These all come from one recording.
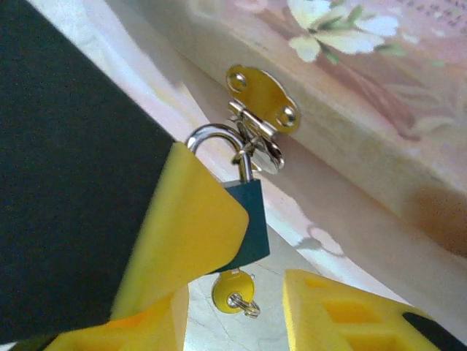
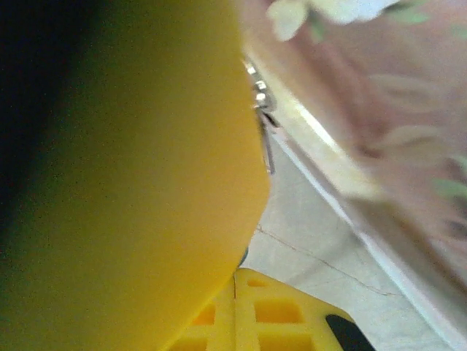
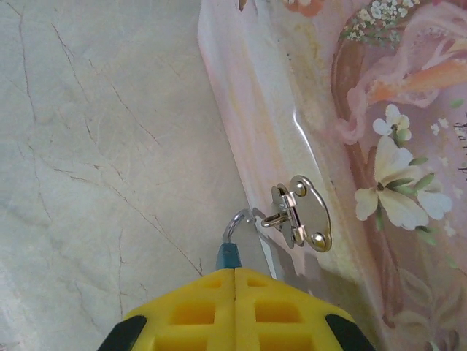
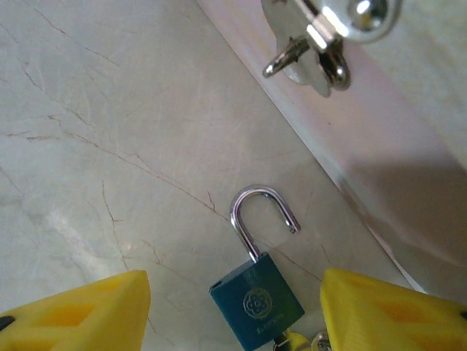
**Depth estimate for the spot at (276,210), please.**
10.8 centimetres

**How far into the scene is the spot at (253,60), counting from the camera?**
10.0 centimetres

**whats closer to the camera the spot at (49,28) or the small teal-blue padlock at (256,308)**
the small teal-blue padlock at (256,308)

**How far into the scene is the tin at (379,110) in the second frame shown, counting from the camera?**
13.1 centimetres

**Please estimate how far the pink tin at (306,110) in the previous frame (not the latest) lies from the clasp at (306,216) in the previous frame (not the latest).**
3.2 centimetres

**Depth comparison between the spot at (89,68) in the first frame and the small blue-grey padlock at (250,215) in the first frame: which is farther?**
the small blue-grey padlock at (250,215) in the first frame

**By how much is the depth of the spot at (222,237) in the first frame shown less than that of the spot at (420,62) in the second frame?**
5.7 centimetres

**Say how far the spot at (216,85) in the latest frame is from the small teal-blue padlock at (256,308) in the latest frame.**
8.4 centimetres

